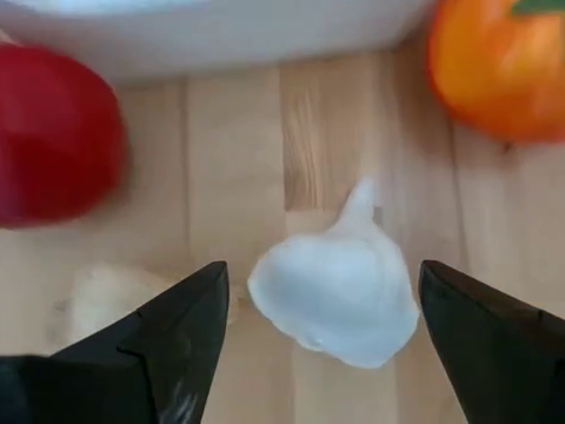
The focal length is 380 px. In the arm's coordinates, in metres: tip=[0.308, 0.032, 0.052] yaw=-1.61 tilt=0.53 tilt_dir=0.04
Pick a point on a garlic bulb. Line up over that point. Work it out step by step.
Garlic bulb: at (330, 290)
Spot straight below the gripper: (323, 278)
Error right in the image ≈ 0.002 m
Error up in the image ≈ -0.003 m
Image right, in the arm's axes = (cos(yaw), sin(yaw)) = (cos(-1.61), sin(-1.61)) = (-0.039, -0.999)
Image up, in the arm's axes = (-sin(yaw), cos(yaw)) = (0.999, -0.039)
Move = error right · image right + error up · image up = 0.002 · (-0.039, -0.999) + (-0.003) · (0.999, -0.039) = (-0.003, -0.002) m
New position = tip + move = (0.308, 0.032) + (-0.003, -0.002) = (0.305, 0.030) m
Distance to move = √((-0.003)² + (-0.002)²) = 0.004 m
Lined up to begin with (within 0.02 m)? 0.004 < 0.02, so yes
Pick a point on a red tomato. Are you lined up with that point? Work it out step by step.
Red tomato: at (30, 145)
Spot straight below the gripper: (323, 278)
Error right in the image ≈ -0.093 m
Error up in the image ≈ 0.041 m
Image right, in the arm's axes = (cos(yaw), sin(yaw)) = (cos(-1.61), sin(-1.61)) = (-0.039, -0.999)
Image up, in the arm's axes = (-sin(yaw), cos(yaw)) = (0.999, -0.039)
Move = error right · image right + error up · image up = -0.093 · (-0.039, -0.999) + 0.041 · (0.999, -0.039) = (0.045, 0.091) m
New position = tip + move = (0.308, 0.032) + (0.045, 0.091) = (0.353, 0.123) m
Distance to move = √(0.045² + 0.091²) = 0.102 m
Lined up (within 0.02 m)? 0.102 ≥ 0.02, so no
